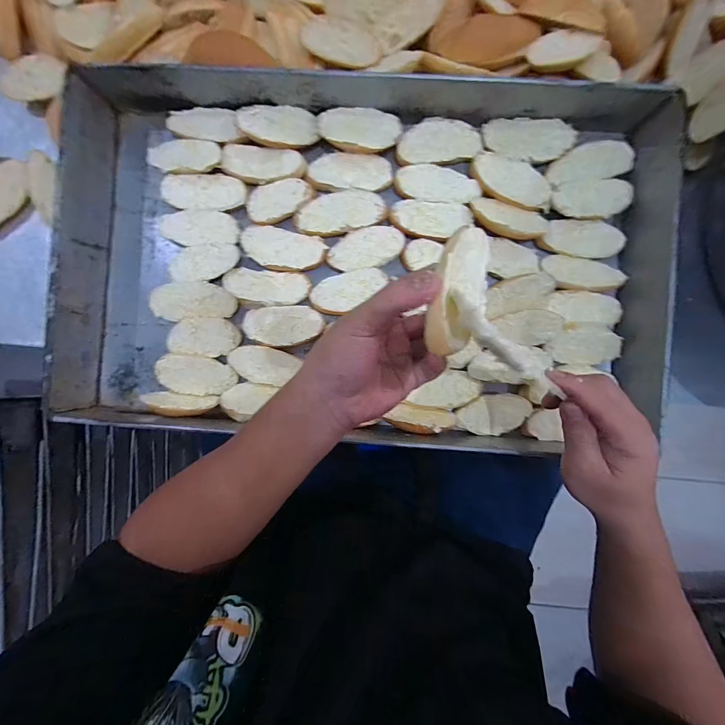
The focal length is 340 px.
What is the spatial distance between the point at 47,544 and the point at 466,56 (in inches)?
33.92

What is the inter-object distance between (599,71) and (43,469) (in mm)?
885

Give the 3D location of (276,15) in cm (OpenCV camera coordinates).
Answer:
(-8.9, -36.1, 35.0)

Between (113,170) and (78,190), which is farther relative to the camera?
(113,170)

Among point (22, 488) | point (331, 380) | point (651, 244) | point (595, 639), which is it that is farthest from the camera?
point (22, 488)

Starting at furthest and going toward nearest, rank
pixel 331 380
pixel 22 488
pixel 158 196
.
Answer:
pixel 22 488 > pixel 158 196 > pixel 331 380

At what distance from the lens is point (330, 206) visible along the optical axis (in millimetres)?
378

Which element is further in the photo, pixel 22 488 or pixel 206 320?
pixel 22 488

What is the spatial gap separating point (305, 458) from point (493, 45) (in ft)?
1.443

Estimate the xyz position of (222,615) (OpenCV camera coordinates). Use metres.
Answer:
(-0.089, 0.162, 0.215)

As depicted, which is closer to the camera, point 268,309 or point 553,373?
point 553,373

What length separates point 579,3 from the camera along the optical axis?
1.061 feet

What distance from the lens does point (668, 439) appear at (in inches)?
46.01

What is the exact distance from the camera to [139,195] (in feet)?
1.326

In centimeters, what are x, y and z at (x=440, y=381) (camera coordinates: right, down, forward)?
(8.8, 2.1, 38.0)

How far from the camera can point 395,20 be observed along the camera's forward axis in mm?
358

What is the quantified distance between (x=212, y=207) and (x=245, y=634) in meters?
0.400

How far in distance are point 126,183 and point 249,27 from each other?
0.716ft

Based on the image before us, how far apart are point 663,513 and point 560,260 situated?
4.429 feet

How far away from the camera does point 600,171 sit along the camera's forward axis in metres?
0.365

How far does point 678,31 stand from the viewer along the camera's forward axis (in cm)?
34.0

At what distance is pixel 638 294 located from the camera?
36.0cm

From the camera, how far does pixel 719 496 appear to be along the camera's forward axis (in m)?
1.036
